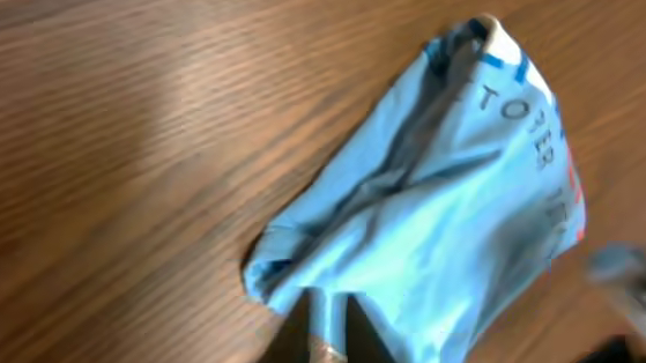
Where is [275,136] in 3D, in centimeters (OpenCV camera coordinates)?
(-2.7, -2.6, 21.8)

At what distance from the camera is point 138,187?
193mm

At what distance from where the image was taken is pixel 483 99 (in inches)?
8.28

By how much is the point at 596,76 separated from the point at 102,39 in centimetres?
38.5

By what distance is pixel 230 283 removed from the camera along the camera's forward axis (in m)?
0.222

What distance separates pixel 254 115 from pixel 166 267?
0.315 feet

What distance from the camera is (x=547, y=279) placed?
0.347 meters

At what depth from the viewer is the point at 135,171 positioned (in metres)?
0.191

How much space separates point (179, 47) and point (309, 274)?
5.45 inches

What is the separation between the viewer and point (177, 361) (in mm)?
217

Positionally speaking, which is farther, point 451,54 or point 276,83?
point 451,54

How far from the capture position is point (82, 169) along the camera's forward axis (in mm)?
182

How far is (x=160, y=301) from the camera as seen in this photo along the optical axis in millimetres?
207

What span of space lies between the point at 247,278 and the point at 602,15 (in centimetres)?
36.8

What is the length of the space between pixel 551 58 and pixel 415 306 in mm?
231

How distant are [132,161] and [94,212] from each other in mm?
31

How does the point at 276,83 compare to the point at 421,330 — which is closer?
the point at 276,83

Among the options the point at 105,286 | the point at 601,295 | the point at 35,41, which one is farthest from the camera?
the point at 601,295

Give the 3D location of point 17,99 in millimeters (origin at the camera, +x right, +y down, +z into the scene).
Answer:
(-136, -36, 167)

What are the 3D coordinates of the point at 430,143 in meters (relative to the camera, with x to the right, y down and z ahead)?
(0.064, -0.022, 0.221)

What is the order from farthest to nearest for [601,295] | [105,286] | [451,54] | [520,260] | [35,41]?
[601,295], [520,260], [451,54], [105,286], [35,41]

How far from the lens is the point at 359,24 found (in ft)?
0.745

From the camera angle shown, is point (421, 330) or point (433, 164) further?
point (421, 330)
